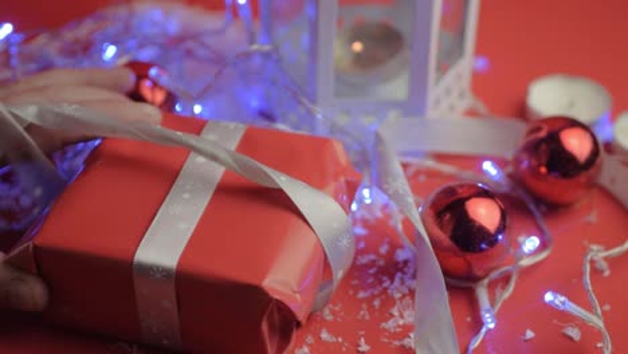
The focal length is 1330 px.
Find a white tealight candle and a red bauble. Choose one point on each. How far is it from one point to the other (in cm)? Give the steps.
White tealight candle: pixel (570, 101), depth ~ 61.8 cm
Red bauble: pixel (466, 231), depth ~ 51.6 cm
Gap across the image ~ 8.3 cm
Depth gap = 61.8 - 51.6 = 10.2 cm
Total distance = sqrt(gap across the image**2 + depth gap**2) = sqrt(8.3**2 + 10.2**2) = 13.2 cm
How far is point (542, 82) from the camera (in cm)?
62.5
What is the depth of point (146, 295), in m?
0.490
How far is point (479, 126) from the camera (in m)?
0.600
